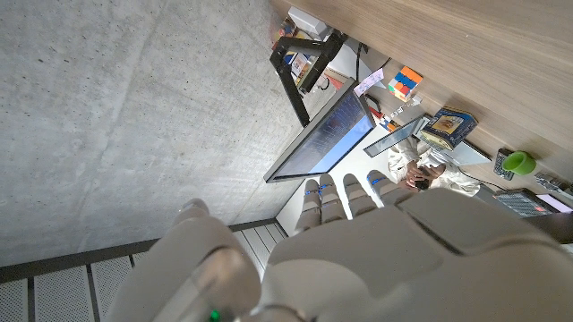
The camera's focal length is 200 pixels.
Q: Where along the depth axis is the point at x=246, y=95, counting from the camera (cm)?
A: Maybe 117.5 cm.
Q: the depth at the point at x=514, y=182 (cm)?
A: Approximately 67.7 cm.
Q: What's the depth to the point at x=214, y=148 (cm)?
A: That's 128.2 cm.
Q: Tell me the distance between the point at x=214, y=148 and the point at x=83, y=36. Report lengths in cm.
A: Around 72.0 cm.
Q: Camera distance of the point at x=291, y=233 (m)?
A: Roughly 2.507 m.
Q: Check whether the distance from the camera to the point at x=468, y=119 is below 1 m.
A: Yes.
